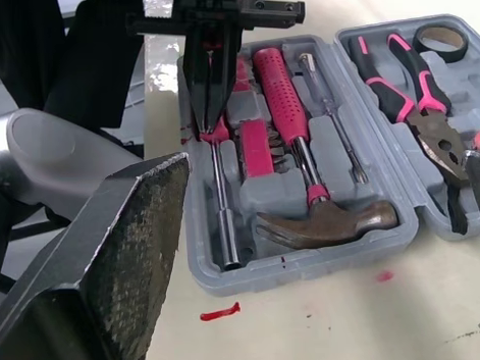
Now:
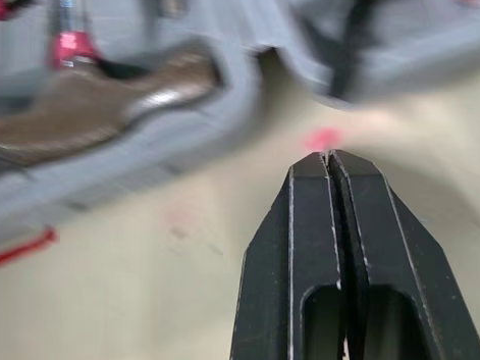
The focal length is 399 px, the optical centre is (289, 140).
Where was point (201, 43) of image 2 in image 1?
[379, 198]
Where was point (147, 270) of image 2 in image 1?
[360, 306]
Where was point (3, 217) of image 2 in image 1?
[301, 269]
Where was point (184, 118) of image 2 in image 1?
[386, 232]
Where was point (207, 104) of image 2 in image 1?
[394, 227]
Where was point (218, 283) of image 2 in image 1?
[398, 314]
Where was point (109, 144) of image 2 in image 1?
[350, 240]
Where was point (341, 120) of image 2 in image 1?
[448, 242]
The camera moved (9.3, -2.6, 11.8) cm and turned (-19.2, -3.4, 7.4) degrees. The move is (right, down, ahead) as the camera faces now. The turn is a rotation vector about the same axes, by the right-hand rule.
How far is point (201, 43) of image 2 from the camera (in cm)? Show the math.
In image 1: (379, 198)
Lens distortion: small
Corrected for the turn = (379, 198) rotated by (19.2, 3.4, -7.4) degrees = (404, 49)
Parallax in x = 404 - 201 = 203 px
Pixels from centre = 404 - 289 = 115 px
Depth = (focal length · move right - pixels from centre · move ahead) / parallax = (399 · 9.3 - 115 · 11.8) / 203 = (3710.7 - 1357) / 203 = 2353.7 / 203 = 11.6 cm
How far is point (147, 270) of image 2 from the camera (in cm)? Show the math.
In image 1: (360, 306)
Lens distortion: small
Corrected for the turn = (360, 306) rotated by (19.2, 3.4, -7.4) degrees = (390, 154)
Parallax in x = 390 - 147 = 243 px
Pixels from centre = 390 - 289 = 101 px
Depth = (focal length · move right - pixels from centre · move ahead) / parallax = (399 · 9.3 - 101 · 11.8) / 243 = (3710.7 - 1191.8) / 243 = 2518.9 / 243 = 10.4 cm
